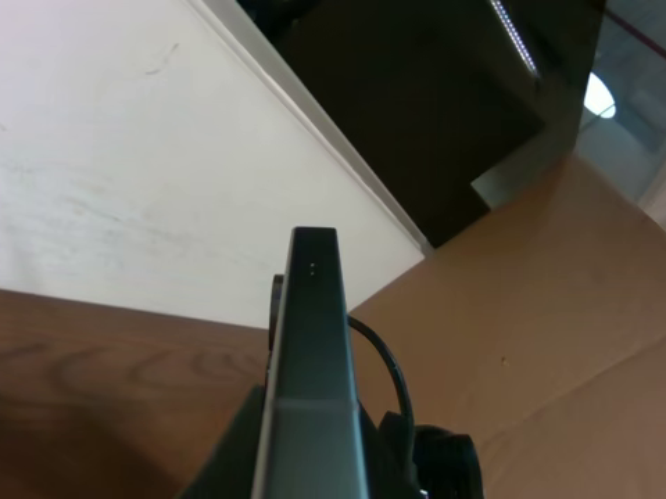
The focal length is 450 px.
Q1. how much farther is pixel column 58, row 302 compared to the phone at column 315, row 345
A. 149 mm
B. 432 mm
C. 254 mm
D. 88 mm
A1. B

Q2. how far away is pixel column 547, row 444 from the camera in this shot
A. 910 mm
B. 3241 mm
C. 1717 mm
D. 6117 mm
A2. A

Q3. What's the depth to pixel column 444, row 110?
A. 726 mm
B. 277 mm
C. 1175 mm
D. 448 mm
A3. A

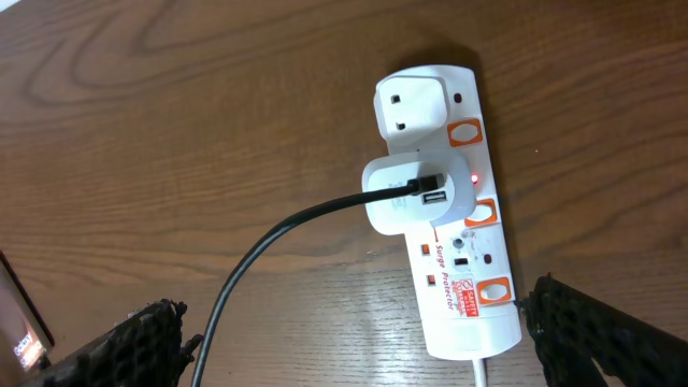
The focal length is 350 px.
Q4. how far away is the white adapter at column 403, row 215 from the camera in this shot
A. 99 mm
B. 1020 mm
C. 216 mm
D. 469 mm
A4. C

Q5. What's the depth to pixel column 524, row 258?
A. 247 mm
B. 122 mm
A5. A

